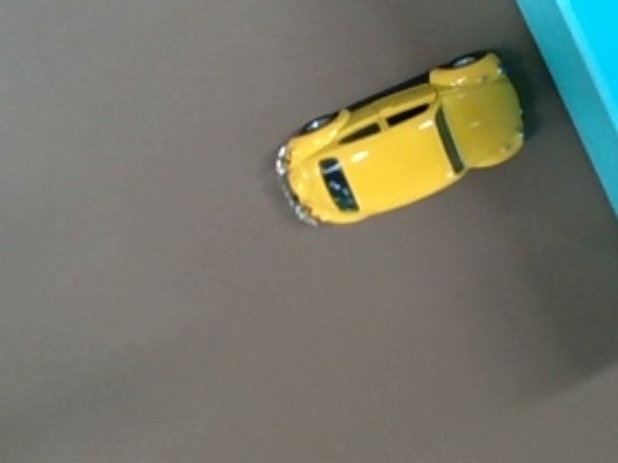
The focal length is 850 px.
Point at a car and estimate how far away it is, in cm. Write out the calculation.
Location: (402, 139)
Edges: (289, 194), (518, 94)
Size in pixels = √((518 - 289)² + (194 - 94)²) = 250 px
True size ≈ 10.9 cm
Depth = focal length × true size / size in pixels = 850 × 10.9 / 250 = 37.1 cm
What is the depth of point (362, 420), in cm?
43.4
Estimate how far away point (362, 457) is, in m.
0.44
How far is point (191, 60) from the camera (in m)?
0.37
